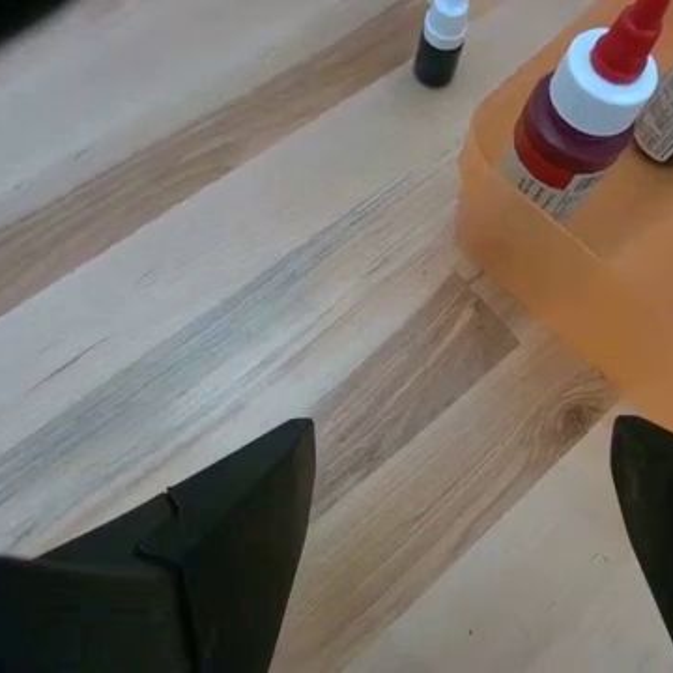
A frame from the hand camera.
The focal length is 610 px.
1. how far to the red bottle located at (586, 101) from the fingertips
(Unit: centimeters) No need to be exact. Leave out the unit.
11
